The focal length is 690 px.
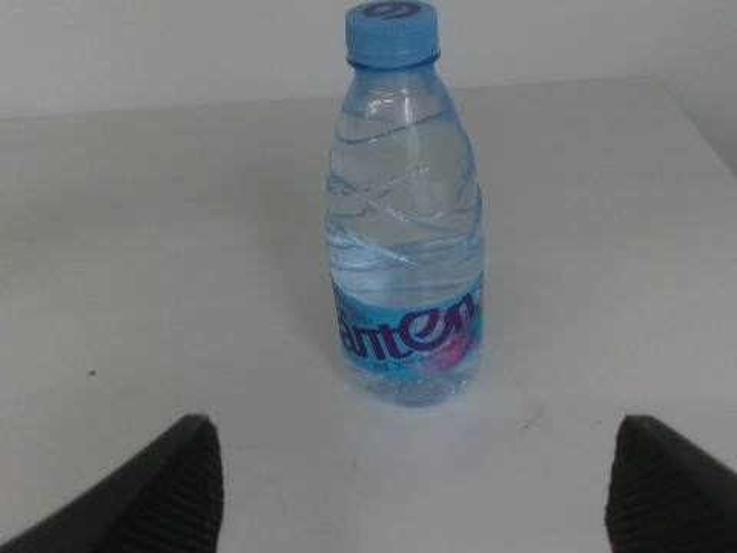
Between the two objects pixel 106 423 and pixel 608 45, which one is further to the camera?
pixel 608 45

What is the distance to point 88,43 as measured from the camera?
0.604m

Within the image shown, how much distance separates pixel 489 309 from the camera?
1.225ft

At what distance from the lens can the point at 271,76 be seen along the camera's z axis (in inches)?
24.28

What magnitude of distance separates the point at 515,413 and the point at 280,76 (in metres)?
0.413

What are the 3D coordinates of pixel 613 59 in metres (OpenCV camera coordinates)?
(0.212, -0.188, 0.600)

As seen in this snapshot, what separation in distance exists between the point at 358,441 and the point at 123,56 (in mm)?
452

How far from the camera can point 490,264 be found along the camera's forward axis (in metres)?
0.405

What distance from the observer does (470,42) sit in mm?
594

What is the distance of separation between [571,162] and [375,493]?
31.1cm

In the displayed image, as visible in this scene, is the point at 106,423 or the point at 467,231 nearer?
the point at 467,231

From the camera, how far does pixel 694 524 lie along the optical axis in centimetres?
8.9

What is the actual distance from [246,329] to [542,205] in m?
0.211

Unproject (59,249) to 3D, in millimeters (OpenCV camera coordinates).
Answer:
(-200, -17, 454)

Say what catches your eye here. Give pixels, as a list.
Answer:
- water bottle [403, 229]

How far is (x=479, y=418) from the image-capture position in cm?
31.2

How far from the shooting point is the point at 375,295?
277 millimetres

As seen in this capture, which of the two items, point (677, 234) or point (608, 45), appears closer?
point (677, 234)
